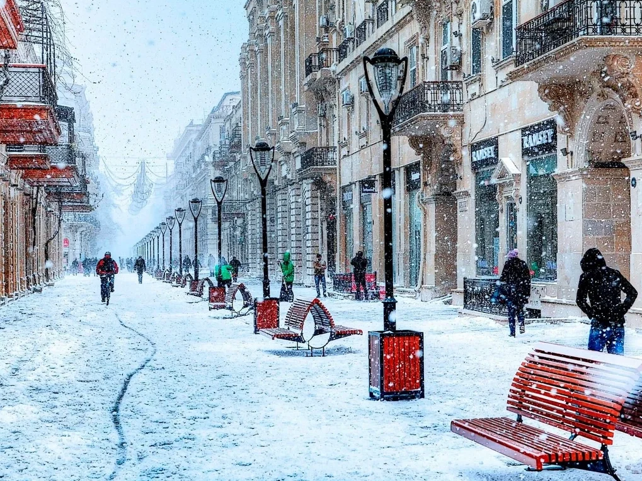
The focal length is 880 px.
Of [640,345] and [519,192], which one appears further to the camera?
[519,192]

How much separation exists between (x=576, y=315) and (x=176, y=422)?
474 inches

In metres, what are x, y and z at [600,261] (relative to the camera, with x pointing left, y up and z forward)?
(-3.27, -0.25, 10.20)

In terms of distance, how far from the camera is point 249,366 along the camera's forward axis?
1248 cm

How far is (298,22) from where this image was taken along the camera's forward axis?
44.2 meters

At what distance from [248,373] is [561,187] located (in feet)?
33.4

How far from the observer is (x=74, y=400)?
31.9 feet

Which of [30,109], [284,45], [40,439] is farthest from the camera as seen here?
[284,45]

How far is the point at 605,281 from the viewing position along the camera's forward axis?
1037 cm

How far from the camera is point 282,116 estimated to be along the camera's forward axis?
47.9m

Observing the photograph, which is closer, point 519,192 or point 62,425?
point 62,425

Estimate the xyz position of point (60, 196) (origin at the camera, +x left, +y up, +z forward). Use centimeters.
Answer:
(1635, 275, 5567)

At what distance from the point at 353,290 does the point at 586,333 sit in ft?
48.5

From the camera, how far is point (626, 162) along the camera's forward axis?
16.4 meters

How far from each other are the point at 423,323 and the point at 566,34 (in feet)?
22.6

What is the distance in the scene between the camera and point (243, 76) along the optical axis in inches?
2456

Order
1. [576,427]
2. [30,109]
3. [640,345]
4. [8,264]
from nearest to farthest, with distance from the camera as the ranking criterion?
[576,427]
[640,345]
[30,109]
[8,264]

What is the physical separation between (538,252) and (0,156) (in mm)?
18299

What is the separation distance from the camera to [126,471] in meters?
6.50

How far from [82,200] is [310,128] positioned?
74.2 ft

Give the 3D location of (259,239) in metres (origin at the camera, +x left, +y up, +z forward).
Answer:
(3.84, 0.06, 55.39)

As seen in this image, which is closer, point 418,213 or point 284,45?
point 418,213

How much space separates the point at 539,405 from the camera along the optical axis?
20.4 feet
